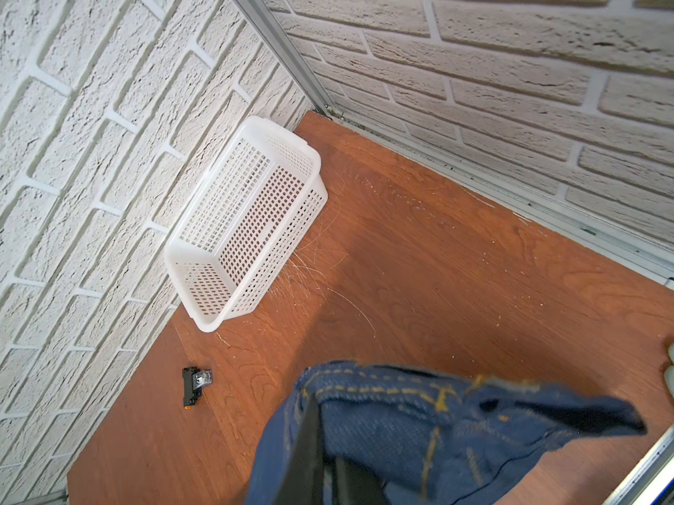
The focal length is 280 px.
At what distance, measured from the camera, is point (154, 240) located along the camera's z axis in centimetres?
59.5

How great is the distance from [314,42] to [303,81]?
0.14 meters

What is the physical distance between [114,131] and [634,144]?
26.39 inches

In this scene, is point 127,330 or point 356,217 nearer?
point 356,217

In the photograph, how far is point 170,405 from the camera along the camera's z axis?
62.8cm

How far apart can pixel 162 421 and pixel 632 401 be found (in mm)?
790

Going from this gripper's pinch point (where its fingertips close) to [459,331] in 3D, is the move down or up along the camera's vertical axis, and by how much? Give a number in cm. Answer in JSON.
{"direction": "down", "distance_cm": 5.1}

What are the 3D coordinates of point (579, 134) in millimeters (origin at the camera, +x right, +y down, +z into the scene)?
(239, -109, 286)

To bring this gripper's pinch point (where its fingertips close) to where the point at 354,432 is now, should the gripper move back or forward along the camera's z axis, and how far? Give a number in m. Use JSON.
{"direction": "back", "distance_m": 0.021}

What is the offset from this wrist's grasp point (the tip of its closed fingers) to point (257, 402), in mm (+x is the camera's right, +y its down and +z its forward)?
(-142, 209, 423)

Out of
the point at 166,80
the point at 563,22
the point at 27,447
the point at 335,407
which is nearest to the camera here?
the point at 335,407

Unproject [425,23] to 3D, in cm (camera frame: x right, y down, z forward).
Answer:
(8.9, -21.8, 28.7)

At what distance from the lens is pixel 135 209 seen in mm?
540

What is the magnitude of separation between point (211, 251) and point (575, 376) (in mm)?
670

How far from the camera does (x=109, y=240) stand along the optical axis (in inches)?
21.14

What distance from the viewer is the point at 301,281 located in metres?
0.54

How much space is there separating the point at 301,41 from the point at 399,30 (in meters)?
0.25

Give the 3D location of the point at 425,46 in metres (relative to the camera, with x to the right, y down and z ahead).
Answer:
(0.098, -0.215, 0.314)

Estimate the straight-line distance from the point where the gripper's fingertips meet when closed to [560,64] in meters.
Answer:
0.30

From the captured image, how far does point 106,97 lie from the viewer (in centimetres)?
42.7

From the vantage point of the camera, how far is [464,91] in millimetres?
340

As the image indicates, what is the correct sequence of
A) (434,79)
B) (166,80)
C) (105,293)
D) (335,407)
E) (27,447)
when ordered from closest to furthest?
(335,407), (434,79), (166,80), (105,293), (27,447)

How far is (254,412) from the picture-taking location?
1.698 feet

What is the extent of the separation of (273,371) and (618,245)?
0.54 meters

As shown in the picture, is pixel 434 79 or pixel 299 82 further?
pixel 299 82

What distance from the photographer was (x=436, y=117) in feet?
1.42

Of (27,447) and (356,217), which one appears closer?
(356,217)
